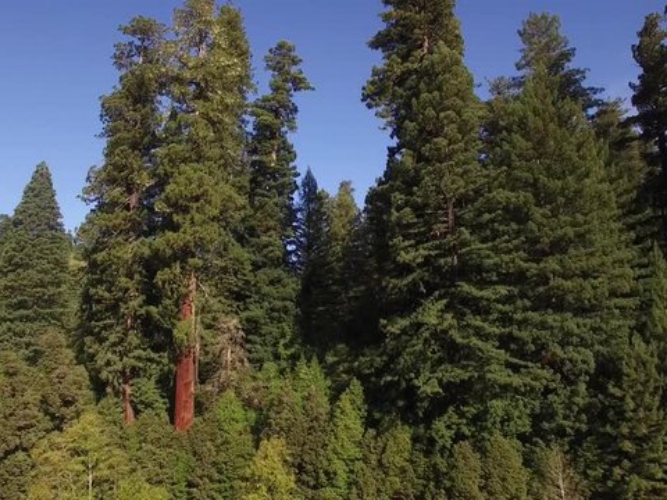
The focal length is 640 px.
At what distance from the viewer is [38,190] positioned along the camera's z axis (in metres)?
54.2

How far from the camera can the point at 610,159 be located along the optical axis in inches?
1069

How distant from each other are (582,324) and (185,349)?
14885mm

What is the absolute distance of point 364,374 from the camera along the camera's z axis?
24.2 meters

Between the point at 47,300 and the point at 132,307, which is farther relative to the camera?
the point at 47,300

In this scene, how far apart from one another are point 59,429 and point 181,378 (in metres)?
5.03

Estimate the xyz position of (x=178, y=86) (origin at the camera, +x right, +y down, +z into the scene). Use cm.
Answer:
(-678, -714, 2755)

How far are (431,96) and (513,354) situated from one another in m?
9.11

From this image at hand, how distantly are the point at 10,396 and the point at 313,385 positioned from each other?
13.0 m

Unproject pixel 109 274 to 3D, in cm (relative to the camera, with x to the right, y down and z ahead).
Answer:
(-1008, 109, 2812)

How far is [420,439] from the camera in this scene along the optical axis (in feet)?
70.1

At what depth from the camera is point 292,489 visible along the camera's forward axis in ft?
69.0

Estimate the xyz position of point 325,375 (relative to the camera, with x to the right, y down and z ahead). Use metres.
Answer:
(-0.33, 5.12, 25.98)

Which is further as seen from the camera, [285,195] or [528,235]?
[285,195]

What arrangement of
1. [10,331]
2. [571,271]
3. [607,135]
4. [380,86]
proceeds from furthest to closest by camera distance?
[10,331], [607,135], [380,86], [571,271]

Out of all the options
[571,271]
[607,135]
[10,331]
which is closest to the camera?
[571,271]

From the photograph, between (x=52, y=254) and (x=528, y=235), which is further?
(x=52, y=254)

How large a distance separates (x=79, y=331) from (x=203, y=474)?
1347 centimetres

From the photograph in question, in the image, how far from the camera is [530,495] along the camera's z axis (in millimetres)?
18913

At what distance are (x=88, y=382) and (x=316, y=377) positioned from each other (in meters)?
9.33

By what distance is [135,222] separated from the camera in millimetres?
27955

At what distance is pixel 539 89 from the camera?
899 inches

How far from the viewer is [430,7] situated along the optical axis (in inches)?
1001
